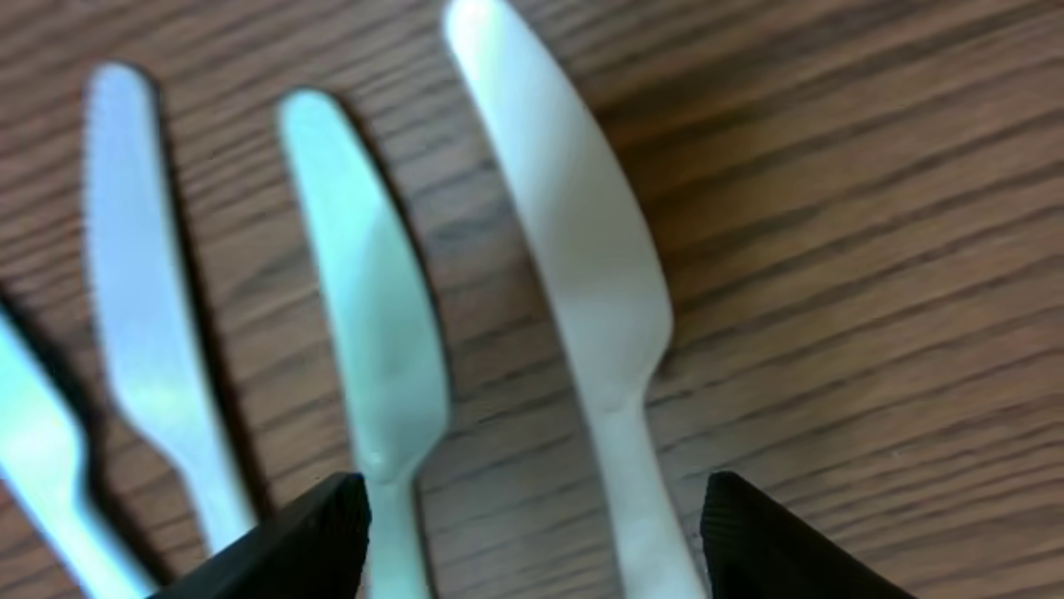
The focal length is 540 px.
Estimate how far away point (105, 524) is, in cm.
13.4
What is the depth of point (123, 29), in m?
0.099
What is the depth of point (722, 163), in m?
0.102
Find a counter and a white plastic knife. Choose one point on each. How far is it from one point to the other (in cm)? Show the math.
Counter: pixel (865, 250), depth: about 10.6 cm
White plastic knife: pixel (574, 250), depth: about 10.8 cm
Gap in the image plane: about 5.8 cm
Depth gap = 10.8 - 10.6 = 0.2 cm
Straight-line distance = sqrt(gap in the image plane^2 + depth gap^2) = sqrt(5.8^2 + 0.2^2) = 5.8 cm
